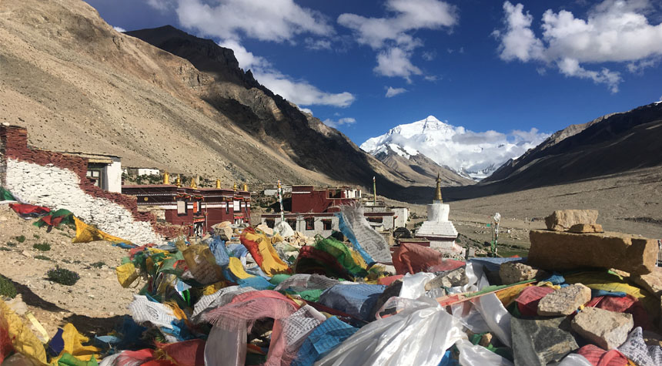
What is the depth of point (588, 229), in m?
3.617
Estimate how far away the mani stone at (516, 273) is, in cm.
369.1
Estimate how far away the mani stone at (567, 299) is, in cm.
294.3
